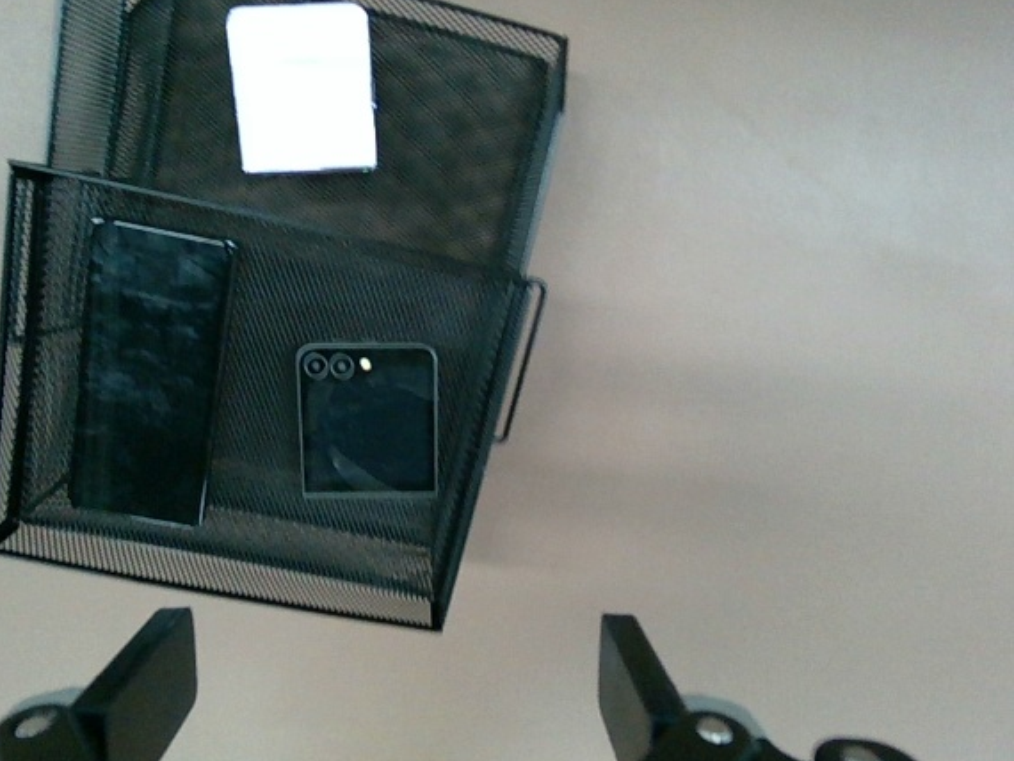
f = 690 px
the long black slab phone located at (146, 374) maximum length: 15.4 centimeters
closer to camera (the long black slab phone located at (146, 374) vs the lavender-white phone located at (303, 86)): the long black slab phone
the lavender-white phone located at (303, 86) grasp width: 8.5 centimeters
width (the long black slab phone located at (146, 374)): 7.0 centimeters
true width of the small squarish black phone located at (367, 418): 7.1 centimeters
